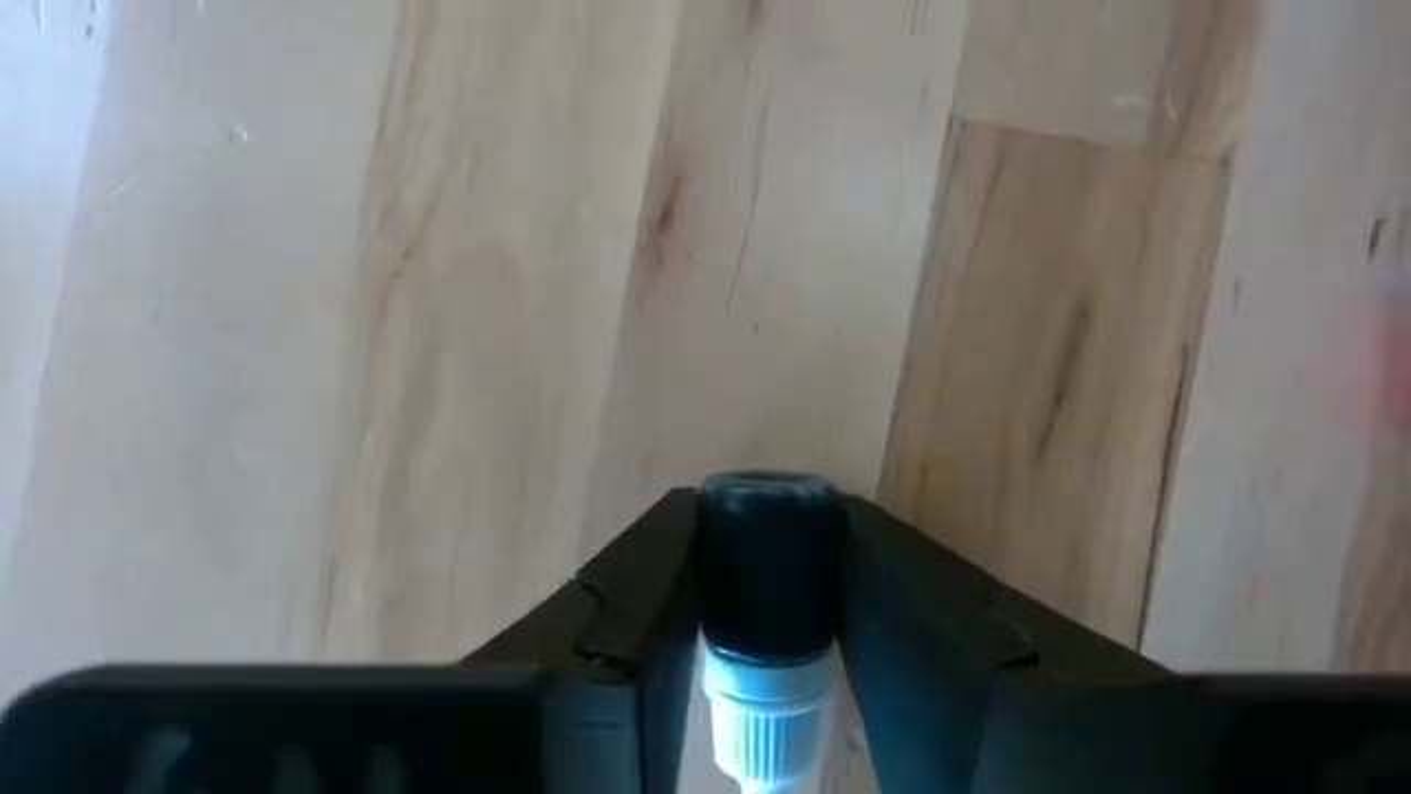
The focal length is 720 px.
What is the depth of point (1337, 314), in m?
0.104
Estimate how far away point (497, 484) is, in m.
0.109
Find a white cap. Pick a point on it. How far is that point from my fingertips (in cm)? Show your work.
Where the fingertips would meet: pixel (776, 529), depth ~ 11.0 cm
White cap: pixel (772, 702), depth ~ 9.3 cm
Ahead = object depth - fingertip depth = 9.3 - 11.0 = -1.7 cm
Right of the fingertips ~ -0.2 cm
Down from the fingertips ~ 2.0 cm
Distance = sqrt(ahead**2 + right**2 + down**2) = sqrt((-1.7)**2 + (-0.2)**2 + 2.0**2) = 2.6 cm
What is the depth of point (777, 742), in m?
0.095
